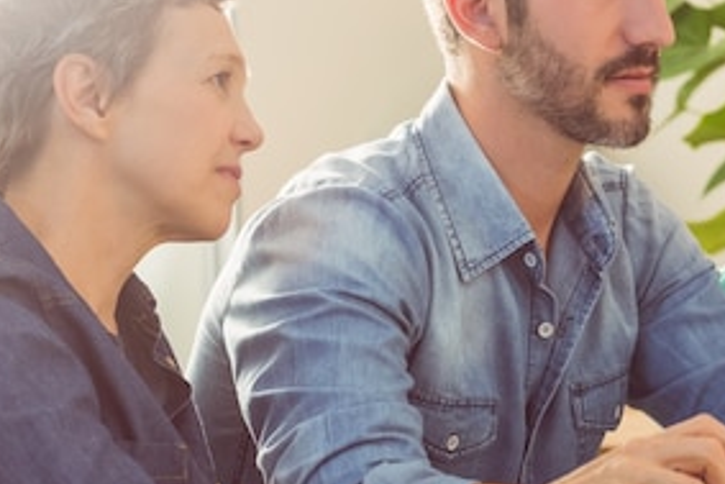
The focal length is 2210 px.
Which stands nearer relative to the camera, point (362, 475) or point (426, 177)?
point (362, 475)

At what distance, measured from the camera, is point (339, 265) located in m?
1.91

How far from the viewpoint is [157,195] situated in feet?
5.77

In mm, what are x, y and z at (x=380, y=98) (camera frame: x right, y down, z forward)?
(35, -278, 4291)

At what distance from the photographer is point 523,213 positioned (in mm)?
2112

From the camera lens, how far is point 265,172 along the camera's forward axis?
400 cm

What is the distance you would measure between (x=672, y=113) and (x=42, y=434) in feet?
9.94

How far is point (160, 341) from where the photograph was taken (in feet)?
5.92

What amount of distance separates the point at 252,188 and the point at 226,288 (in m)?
1.93

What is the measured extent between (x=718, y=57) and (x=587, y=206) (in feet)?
6.32

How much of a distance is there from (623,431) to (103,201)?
191cm

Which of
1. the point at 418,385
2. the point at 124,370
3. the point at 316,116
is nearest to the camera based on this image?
the point at 124,370

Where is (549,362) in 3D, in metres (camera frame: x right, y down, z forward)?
(0.18, 0.12, 2.11)

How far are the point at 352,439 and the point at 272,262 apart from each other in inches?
9.4

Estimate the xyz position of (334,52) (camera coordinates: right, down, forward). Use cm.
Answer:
(-5, -36, 418)

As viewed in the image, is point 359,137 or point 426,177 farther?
point 359,137

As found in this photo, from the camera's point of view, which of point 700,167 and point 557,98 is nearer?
point 557,98

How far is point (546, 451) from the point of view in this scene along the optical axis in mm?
2127

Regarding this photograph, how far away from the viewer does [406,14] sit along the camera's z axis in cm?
439

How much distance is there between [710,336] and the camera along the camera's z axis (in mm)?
2195

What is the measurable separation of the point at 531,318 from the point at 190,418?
0.42 meters

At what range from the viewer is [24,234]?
5.40ft

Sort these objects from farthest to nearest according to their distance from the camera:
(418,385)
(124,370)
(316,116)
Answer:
1. (316,116)
2. (418,385)
3. (124,370)
